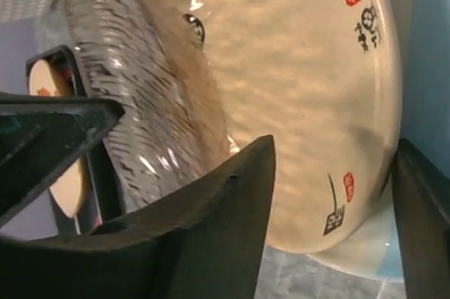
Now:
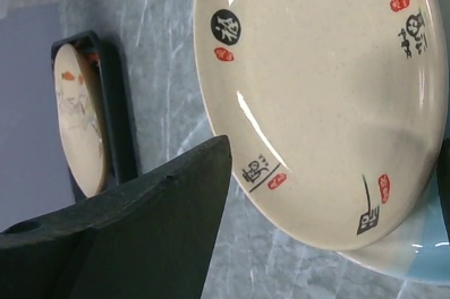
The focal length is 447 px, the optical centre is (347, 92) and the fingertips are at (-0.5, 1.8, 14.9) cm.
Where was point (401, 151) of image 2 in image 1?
[362, 149]
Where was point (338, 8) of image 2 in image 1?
[297, 5]
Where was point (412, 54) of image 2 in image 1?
[368, 48]
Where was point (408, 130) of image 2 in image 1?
[368, 127]
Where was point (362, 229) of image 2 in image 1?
[328, 229]
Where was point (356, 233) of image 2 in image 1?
[323, 234]
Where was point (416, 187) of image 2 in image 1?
[376, 185]
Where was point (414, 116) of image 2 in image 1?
[372, 111]
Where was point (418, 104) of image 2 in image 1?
[376, 100]
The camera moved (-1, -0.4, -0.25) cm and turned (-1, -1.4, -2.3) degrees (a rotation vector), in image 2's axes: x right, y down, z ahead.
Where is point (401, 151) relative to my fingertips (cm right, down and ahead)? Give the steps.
Match in image 1: (362, 149)
Lens distortion: small
Corrected for the turn = (362, 149) rotated by (1, 1.4, 2.3) degrees = (371, 142)
Disparity in x = 371 - 401 = -30 px
Pixels from centre = 371 - 347 = 24 px
Depth = (focal length × move right - pixels from centre × move ahead) / disparity = (447 × (-1) - 24 × (-0.25)) / (-30) = (-447 - (-6)) / (-30) = -441 / (-30) = 14.7 cm
Right of the camera = (x - centre x) × depth / focal length = (401 - 347) × 14.7 / 447 = 1.8 cm
Down from the camera = (y - centre y) × depth / focal length = (151 - 92) × 14.7 / 447 = 1.9 cm
From the fingertips = (right, down, depth) - fingertips = (1.8, 1.9, 14.7) - (-0.5, 1.8, 14.9) = (2.3, 0.1, -0.2) cm
Between the fingers? maybe
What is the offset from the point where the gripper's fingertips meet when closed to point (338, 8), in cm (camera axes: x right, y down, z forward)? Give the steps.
Match in image 1: (297, 5)
Lens distortion: small
Corrected for the turn = (297, 5) rotated by (1, 1.4, 2.3) degrees = (312, -5)
Disparity in x = 312 - 338 = -26 px
Pixels from centre = 312 - 347 = -35 px
Depth = (focal length × move right - pixels from centre × move ahead) / disparity = (447 × (-1) - (-35) × (-0.25)) / (-26) = (-447 - 8.75) / (-26) = -455.75 / (-26) = 17.5 cm
Right of the camera = (x - centre x) × depth / focal length = (338 - 347) × 17.5 / 447 = -0.4 cm
Down from the camera = (y - centre y) × depth / focal length = (8 - 92) × 17.5 / 447 = -3.3 cm
From the fingertips = (right, down, depth) - fingertips = (-0.4, -3.3, 17.5) - (-0.5, 1.8, 14.9) = (0.1, -5.1, 2.6) cm
Between the fingers? no
